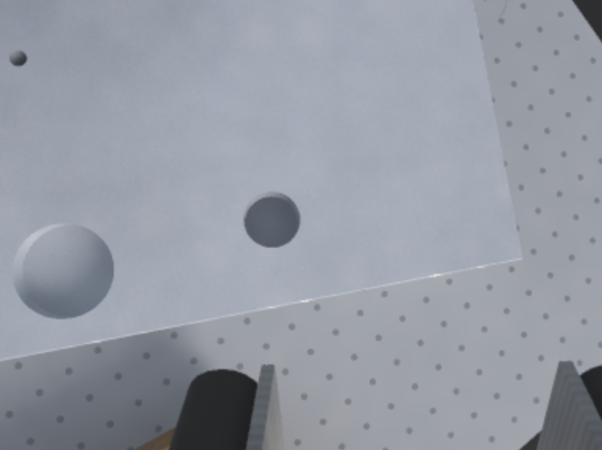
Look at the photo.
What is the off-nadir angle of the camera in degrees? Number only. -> 5
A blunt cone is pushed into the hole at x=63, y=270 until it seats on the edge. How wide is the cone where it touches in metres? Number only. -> 0.029
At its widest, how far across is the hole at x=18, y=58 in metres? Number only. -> 0.005
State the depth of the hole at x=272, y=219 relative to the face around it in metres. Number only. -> 0.014
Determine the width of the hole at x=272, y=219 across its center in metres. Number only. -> 0.018
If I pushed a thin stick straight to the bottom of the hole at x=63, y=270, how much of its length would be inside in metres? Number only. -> 0.007
